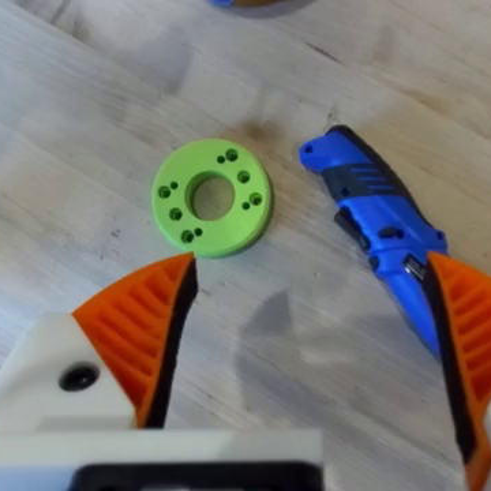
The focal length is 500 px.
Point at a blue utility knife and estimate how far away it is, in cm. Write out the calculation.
Position in the image: (379, 224)
Edge pixels: (366, 254), (422, 215)
Size in the image = √((422 - 366)² + (254 - 215)²) = 68 px
Actual size ≈ 4.6 cm
Depth = focal length × actual size / size in the image = 500 × 4.6 / 68 = 33.8 cm
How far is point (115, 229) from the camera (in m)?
0.387
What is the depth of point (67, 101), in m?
0.406
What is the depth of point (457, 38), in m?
0.396
